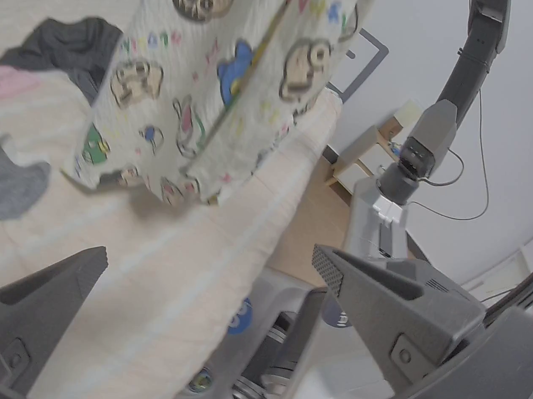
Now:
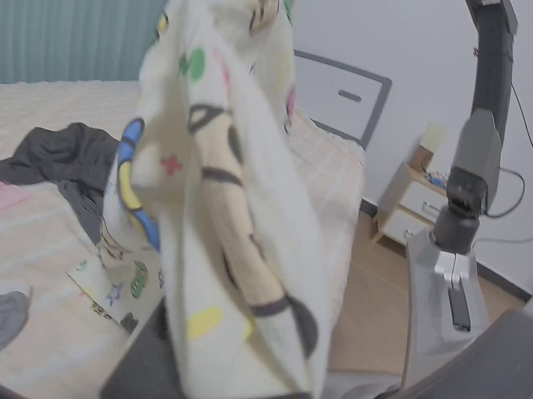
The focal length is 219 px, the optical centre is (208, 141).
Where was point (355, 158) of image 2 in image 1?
[332, 107]
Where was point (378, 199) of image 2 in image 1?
[341, 150]
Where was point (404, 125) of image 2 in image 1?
[386, 94]
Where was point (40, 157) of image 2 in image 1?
[52, 46]
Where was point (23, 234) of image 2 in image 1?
[40, 114]
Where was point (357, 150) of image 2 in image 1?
[337, 100]
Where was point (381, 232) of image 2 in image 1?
[336, 178]
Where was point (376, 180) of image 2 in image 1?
[345, 133]
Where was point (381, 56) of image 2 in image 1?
[386, 24]
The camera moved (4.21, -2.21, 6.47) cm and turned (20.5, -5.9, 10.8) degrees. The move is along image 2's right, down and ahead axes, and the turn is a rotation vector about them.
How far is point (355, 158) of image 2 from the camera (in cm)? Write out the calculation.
Same point in image 1: (332, 107)
Lens distortion: too large to triangulate
Depth by eye ≈ 96.1 cm
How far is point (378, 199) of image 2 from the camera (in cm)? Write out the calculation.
Same point in image 1: (341, 150)
Lens distortion: too large to triangulate
Depth by eye ≈ 119.6 cm
